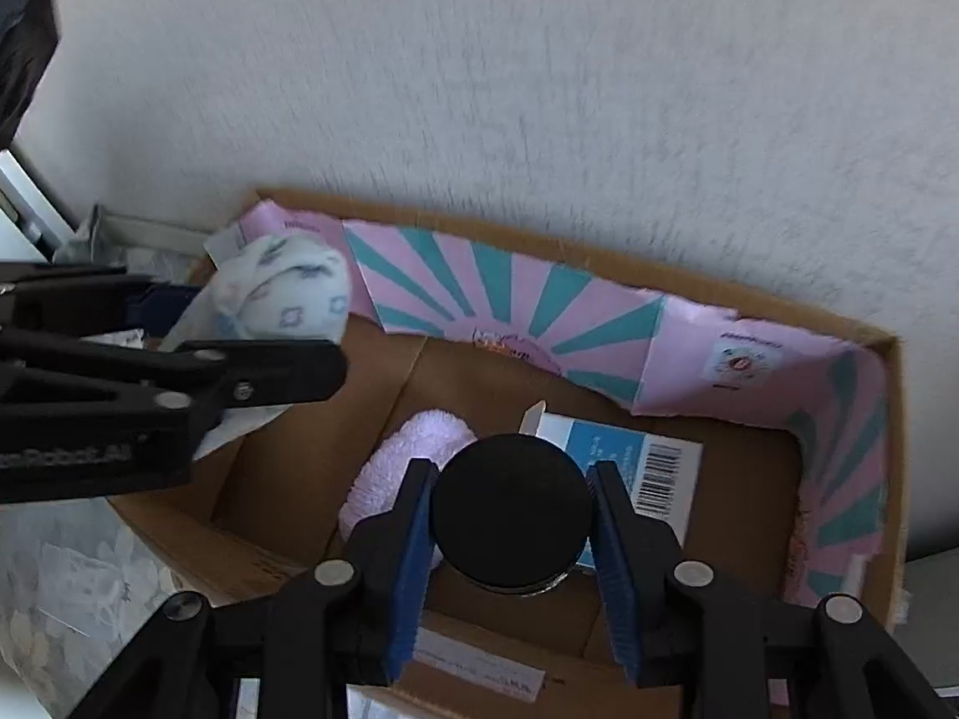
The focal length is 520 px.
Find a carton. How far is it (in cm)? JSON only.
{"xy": [642, 461], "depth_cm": 22.4}
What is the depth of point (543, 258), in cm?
20.7
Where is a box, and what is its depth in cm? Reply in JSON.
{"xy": [893, 445], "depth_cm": 14.1}
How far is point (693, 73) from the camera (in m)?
0.13
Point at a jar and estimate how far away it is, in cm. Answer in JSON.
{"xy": [512, 512], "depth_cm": 10.2}
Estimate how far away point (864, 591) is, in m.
0.12
